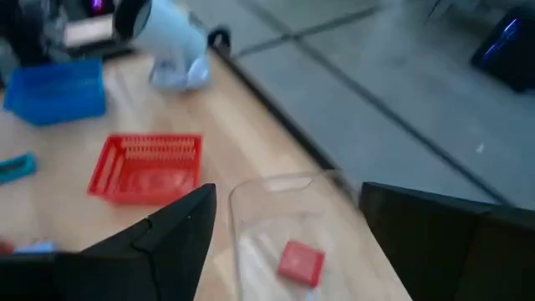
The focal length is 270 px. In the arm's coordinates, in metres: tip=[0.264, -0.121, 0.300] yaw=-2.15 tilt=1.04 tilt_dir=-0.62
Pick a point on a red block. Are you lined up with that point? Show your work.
Red block: pixel (303, 258)
Going straight down, the gripper lands: below the image
Offset right in the image: about 0.062 m
Offset up in the image: about 0.064 m
Image right, in the arm's axes = (cos(yaw), sin(yaw)) = (cos(-2.15), sin(-2.15)) = (-0.547, -0.837)
Image up, in the arm's axes = (-sin(yaw), cos(yaw)) = (0.837, -0.547)
Move = offset right * image right + offset up * image up = 0.062 * (-0.547, -0.837) + 0.064 * (0.837, -0.547) = (0.020, -0.087) m
New position = tip + move = (0.264, -0.121) + (0.020, -0.087) = (0.284, -0.208) m
Distance to move = sqrt(0.020^2 + (-0.087)^2) = 0.089 m
Lined up (within 0.02 m)? 0.089 >= 0.02, so no
